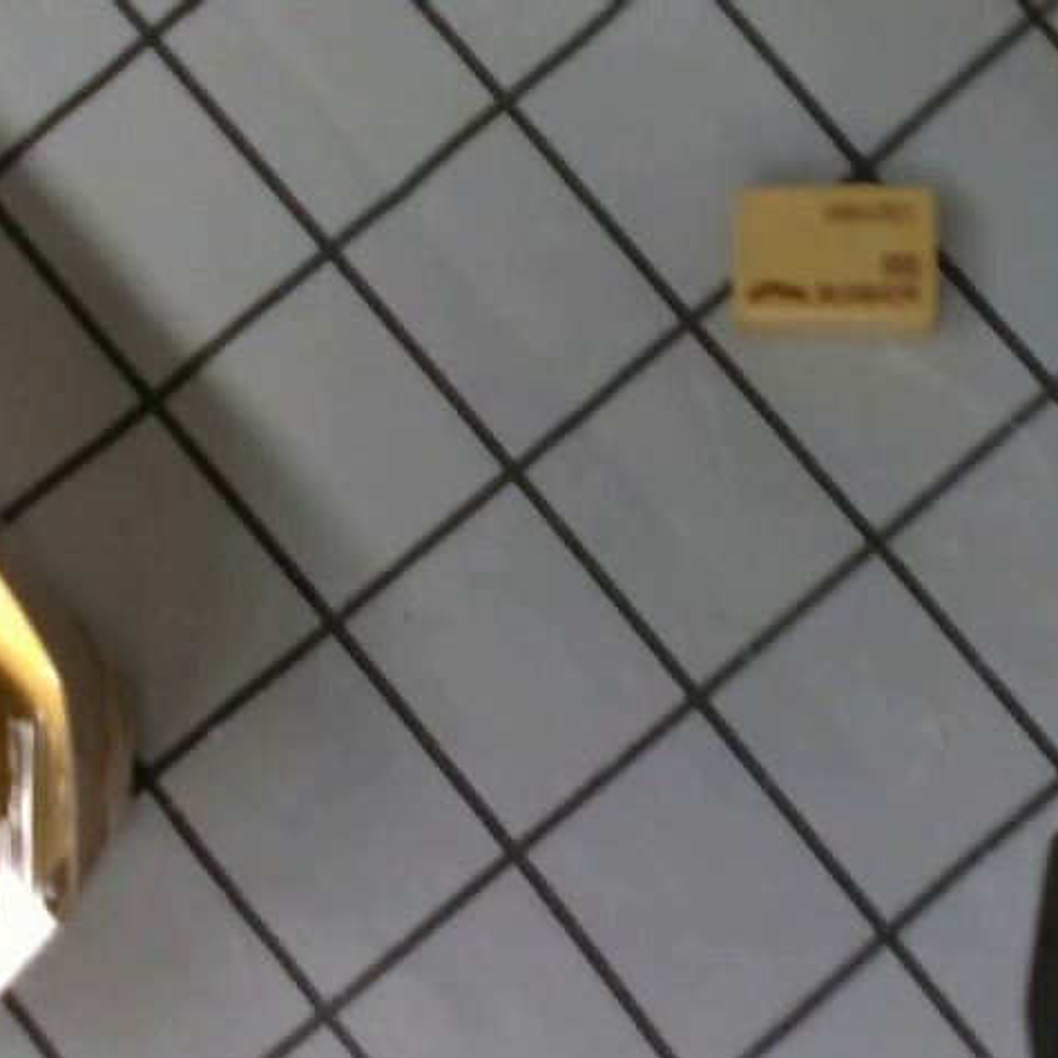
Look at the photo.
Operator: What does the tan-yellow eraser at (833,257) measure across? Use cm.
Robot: 4
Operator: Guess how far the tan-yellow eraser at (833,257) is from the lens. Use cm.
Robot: 25
